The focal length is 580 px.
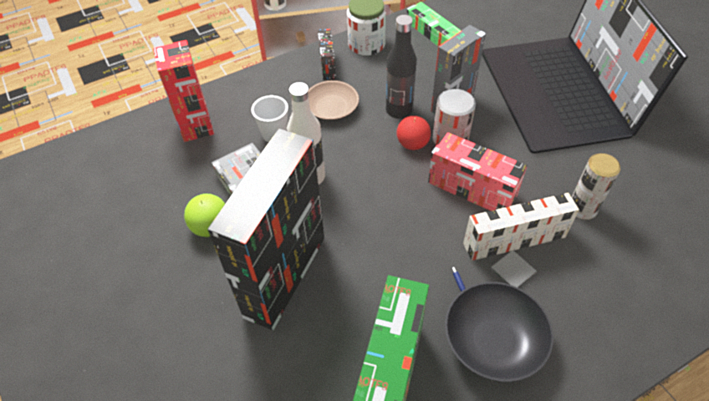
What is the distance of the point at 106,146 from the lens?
1.22m

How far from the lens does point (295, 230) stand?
2.995 feet

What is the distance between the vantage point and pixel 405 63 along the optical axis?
113.8 cm

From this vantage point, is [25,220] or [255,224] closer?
[255,224]

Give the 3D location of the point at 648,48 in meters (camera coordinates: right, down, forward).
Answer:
(0.571, -0.297, 1.127)

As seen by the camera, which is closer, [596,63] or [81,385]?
[81,385]

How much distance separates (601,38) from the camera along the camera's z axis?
1266mm

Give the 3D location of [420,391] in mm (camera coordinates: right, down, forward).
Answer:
(103, 297, 900)

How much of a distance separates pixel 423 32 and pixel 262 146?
1.679 feet

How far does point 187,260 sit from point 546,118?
2.575 feet

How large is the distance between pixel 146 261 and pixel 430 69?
2.467ft

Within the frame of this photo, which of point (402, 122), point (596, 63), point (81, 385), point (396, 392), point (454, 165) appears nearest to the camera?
point (396, 392)

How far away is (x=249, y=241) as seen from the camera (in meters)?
0.76

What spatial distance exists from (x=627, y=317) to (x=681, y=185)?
334 mm

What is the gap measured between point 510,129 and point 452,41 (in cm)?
23.2

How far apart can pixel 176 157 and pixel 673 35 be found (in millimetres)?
1200

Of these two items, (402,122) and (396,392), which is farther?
(402,122)

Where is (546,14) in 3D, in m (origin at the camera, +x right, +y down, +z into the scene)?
(0.485, -0.470, 1.464)

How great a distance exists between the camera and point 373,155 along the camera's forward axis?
1193 mm

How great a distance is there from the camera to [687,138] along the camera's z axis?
120.3 cm

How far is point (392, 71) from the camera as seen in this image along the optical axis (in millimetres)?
1158

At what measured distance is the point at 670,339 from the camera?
0.94 meters

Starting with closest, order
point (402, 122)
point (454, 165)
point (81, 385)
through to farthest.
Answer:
1. point (81, 385)
2. point (454, 165)
3. point (402, 122)
